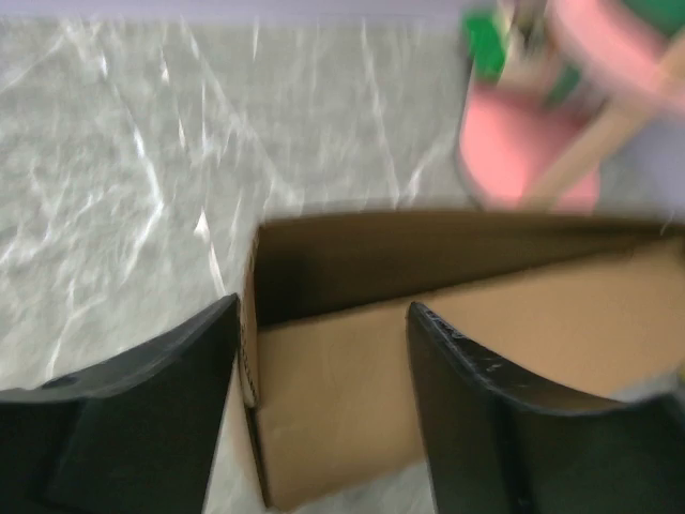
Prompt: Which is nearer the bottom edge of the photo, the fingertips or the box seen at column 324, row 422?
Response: the box seen at column 324, row 422

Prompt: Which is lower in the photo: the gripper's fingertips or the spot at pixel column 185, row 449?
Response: the spot at pixel column 185, row 449

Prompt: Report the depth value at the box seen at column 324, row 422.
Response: 0.15 m

